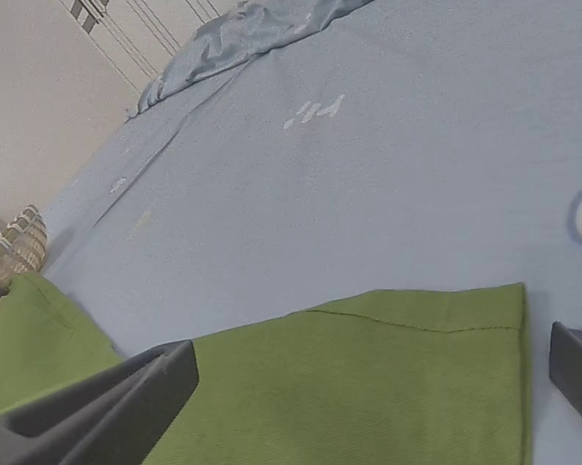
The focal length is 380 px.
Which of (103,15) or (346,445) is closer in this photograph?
(346,445)

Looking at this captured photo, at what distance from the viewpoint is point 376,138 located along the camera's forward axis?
0.191 m

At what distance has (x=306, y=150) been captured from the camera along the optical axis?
23.4cm

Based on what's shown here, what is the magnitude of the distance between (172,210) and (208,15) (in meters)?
1.367

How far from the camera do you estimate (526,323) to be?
0.086 meters

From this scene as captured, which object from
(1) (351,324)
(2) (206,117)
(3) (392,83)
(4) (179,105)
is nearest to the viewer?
(1) (351,324)

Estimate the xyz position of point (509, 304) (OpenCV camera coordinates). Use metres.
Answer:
(0.056, 0.021, 0.090)

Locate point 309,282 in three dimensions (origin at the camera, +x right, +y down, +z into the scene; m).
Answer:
(0.007, 0.020, 0.157)

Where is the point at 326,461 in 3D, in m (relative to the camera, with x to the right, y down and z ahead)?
(0.007, 0.060, 0.095)

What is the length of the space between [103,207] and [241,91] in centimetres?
24.6

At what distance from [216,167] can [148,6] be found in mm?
1641

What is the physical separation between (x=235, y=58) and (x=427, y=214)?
60.3 centimetres

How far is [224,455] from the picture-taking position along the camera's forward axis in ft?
0.372

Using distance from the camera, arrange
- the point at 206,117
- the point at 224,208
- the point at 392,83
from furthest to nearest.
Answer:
the point at 206,117 > the point at 224,208 > the point at 392,83

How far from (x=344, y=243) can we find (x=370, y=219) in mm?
14

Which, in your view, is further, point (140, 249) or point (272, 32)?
point (272, 32)

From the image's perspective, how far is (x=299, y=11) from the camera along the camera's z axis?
1.578ft

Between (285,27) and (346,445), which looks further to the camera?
(285,27)

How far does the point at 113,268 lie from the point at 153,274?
0.084 m

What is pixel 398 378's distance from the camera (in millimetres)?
98

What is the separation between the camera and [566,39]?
13.7 cm

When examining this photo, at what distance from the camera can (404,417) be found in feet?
0.295

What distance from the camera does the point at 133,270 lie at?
0.955ft
